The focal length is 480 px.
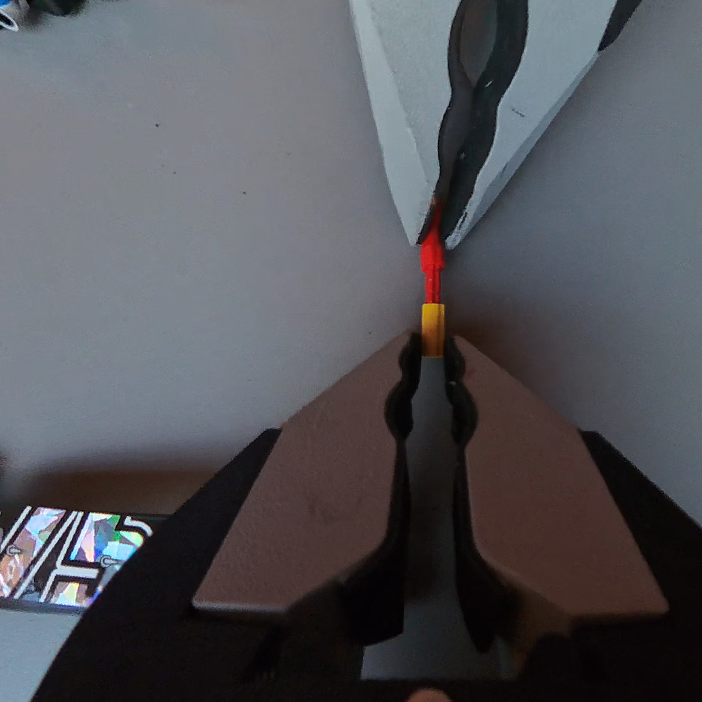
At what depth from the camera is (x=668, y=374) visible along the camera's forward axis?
14.9 cm

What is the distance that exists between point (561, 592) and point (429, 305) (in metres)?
0.10

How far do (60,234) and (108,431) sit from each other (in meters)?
0.06

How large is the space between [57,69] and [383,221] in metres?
0.11

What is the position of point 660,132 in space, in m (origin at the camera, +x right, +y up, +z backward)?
(0.117, 0.081, -0.166)

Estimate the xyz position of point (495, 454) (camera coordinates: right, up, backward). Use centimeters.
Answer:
(2.8, -1.9, -8.5)

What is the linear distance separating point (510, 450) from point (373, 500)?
2.8 centimetres

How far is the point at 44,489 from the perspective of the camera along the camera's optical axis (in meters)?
0.15

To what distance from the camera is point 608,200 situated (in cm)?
16.2

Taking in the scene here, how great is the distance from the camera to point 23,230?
163 mm

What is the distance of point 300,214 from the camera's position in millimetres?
163

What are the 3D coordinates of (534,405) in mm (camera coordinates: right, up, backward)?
(40, -12, -96)

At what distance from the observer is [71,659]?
63 millimetres

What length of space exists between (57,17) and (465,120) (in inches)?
5.09

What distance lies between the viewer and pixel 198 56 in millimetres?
173

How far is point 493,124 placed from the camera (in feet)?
0.41

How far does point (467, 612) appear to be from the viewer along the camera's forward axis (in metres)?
0.13
